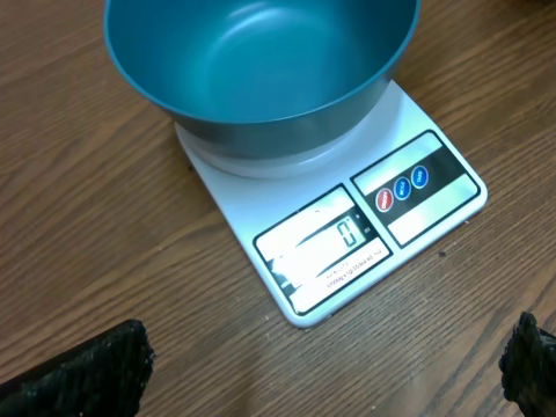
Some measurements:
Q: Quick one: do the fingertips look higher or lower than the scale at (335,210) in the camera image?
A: lower
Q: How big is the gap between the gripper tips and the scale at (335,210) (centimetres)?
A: 14.6 cm
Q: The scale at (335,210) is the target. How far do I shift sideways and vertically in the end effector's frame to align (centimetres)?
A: right: 0.1 cm, down: 3.3 cm
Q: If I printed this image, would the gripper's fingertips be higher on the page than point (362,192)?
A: no
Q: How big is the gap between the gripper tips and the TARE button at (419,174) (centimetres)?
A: 17.1 cm
